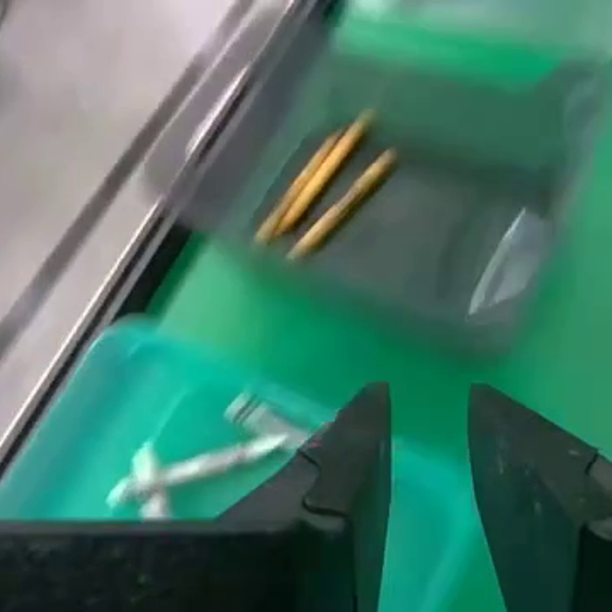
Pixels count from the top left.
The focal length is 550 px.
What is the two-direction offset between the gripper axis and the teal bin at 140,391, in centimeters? 13.8 centimeters left; 8.4 centimeters down.
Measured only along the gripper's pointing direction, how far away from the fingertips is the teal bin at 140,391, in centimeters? 16.1 centimeters.
